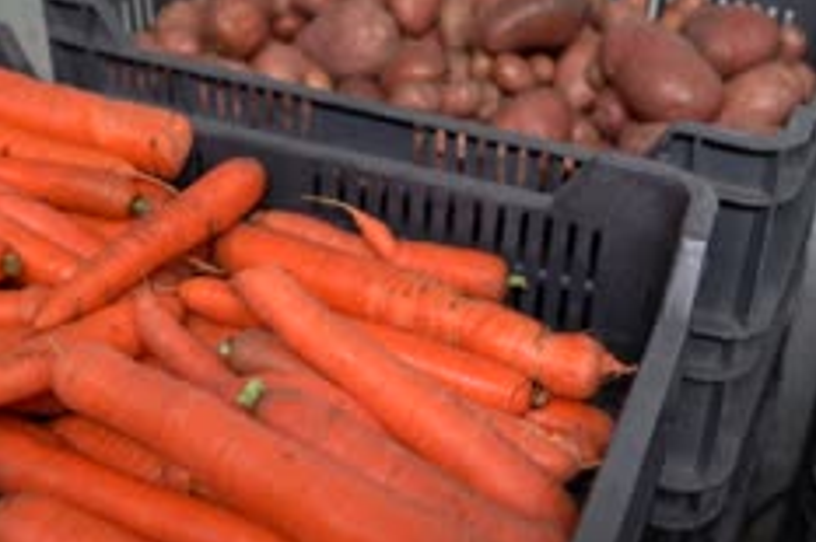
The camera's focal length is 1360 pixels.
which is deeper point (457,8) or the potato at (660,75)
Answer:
Point (457,8).
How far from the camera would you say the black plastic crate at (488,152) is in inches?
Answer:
33.9 in.
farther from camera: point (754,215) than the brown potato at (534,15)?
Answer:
Nope.
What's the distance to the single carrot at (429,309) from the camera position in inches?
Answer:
31.1 in.
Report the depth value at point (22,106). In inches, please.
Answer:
36.5 in.
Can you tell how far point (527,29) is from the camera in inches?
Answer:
39.8 in.
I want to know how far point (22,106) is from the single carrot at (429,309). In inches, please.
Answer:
12.9 in.
